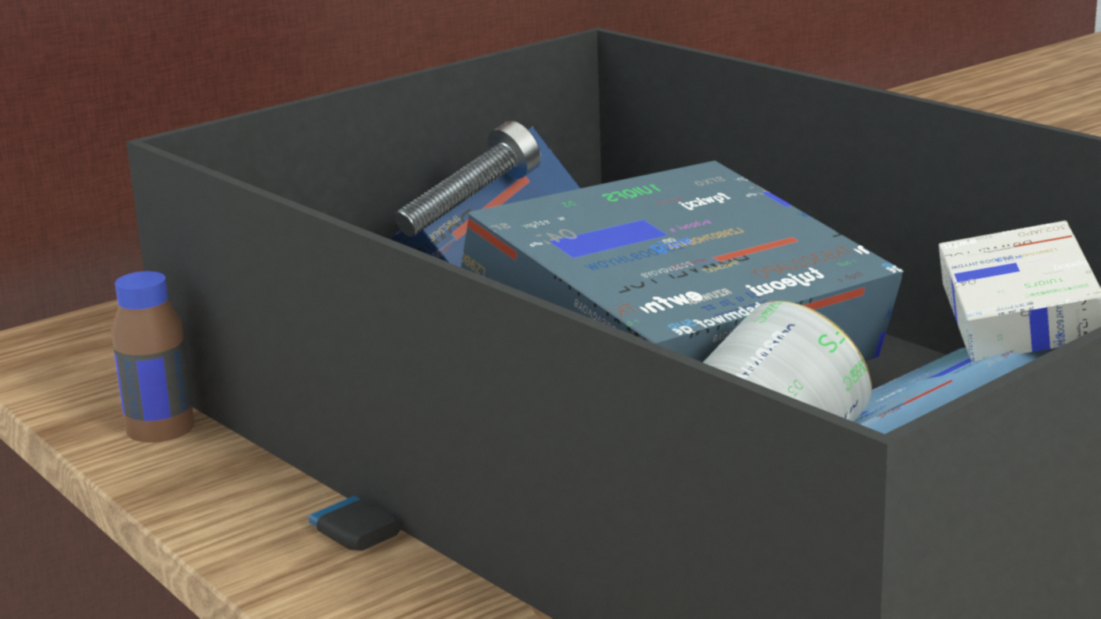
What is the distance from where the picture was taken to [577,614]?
33.71 inches

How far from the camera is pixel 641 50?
1.29 metres

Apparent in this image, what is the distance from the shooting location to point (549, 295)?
35.97 inches

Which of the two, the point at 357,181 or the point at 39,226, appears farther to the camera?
the point at 39,226

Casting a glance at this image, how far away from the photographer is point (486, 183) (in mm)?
1163

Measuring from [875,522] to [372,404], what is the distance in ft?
1.15

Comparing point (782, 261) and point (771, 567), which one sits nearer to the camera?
point (771, 567)

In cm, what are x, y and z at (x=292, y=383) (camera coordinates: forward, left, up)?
(101.3, 15.0, -4.3)

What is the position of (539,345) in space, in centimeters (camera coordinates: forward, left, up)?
(81.8, 0.5, -1.7)

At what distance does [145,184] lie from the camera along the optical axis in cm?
108.6

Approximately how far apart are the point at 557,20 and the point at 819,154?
490mm

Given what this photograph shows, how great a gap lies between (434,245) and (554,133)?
0.20 metres

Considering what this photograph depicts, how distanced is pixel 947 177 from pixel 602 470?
0.41m

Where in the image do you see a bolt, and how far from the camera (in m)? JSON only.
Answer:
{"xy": [501, 159], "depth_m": 1.168}

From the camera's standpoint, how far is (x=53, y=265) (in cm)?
137.4

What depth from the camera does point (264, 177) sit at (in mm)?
1157

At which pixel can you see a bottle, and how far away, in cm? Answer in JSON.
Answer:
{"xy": [151, 360], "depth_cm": 105.8}

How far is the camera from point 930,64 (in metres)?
1.95

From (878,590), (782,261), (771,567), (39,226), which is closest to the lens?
(878,590)
